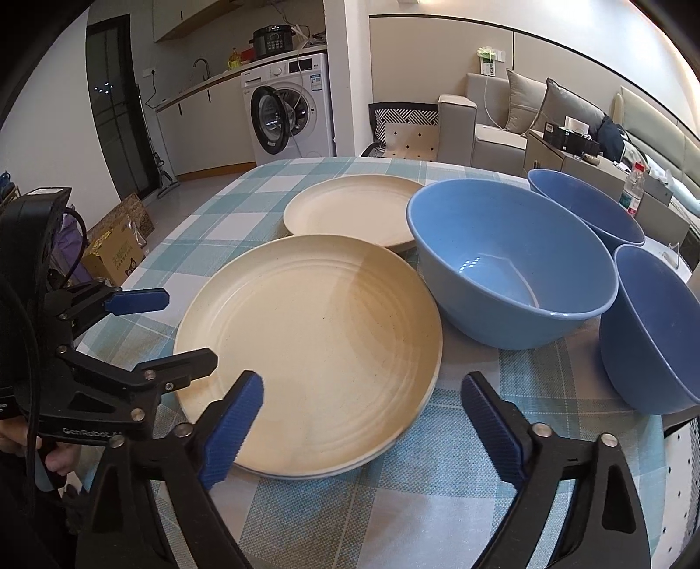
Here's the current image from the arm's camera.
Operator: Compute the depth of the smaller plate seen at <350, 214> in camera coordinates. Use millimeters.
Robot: The depth is 337mm.
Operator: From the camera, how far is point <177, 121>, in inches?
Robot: Maybe 60.1in.
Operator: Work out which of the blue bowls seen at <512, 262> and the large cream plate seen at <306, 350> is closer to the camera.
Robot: The large cream plate is closer to the camera.
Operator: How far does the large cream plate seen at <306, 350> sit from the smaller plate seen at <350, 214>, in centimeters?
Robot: It's about 20.9cm.
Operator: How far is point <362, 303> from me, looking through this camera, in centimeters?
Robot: I'd estimate 21.6cm.
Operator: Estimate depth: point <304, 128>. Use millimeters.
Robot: It's 1400mm away.
